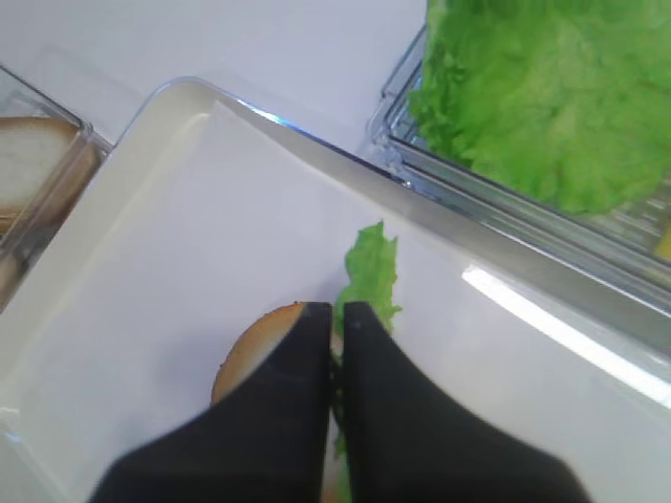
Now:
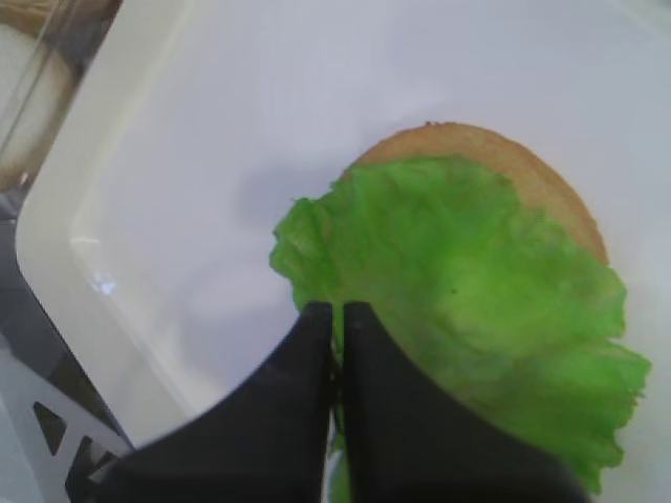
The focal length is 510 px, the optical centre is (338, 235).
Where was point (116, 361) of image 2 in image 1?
out of view
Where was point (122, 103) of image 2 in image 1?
[57, 289]
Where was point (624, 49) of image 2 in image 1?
[407, 258]
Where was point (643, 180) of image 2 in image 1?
[425, 336]
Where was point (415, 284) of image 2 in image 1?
hidden
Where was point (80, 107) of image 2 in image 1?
[22, 294]
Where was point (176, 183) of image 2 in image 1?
[101, 353]
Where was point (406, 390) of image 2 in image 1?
on the gripper
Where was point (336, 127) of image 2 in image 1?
[233, 305]
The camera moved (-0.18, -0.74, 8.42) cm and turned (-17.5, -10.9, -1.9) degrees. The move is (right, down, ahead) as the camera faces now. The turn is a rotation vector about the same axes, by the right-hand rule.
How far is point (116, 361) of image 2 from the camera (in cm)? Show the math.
Same point in image 1: out of view, so can't triangulate
Depth by eye ≈ 24.2 cm
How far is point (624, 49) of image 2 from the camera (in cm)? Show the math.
Same point in image 1: (407, 258)
Lens distortion: small
With the camera's turn undone = (407, 258) rotated by (17.5, 10.9, 1.9) degrees = (516, 100)
Parallax in x = 516 - 624 = -108 px
Pixels from centre = 516 - 338 = 178 px
Depth = (focal length · move right - pixels from centre · move ahead) / parallax = (510 · (-0.18) - 178 · 8.42) / (-108) = (-91.8 - 1498.76) / (-108) = -1590.56 / (-108) = 14.7 cm
